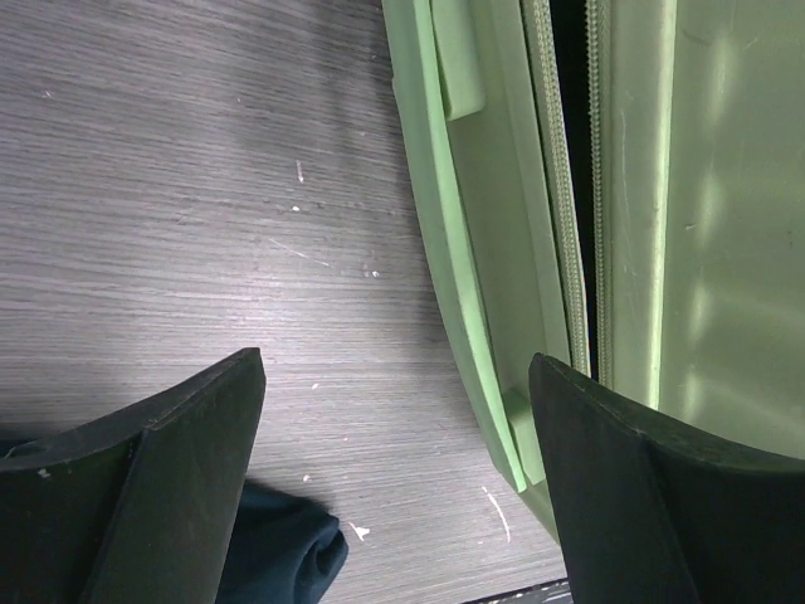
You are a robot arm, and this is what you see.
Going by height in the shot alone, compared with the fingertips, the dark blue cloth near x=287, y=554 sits lower.
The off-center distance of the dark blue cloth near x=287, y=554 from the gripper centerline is 6.1 cm left.
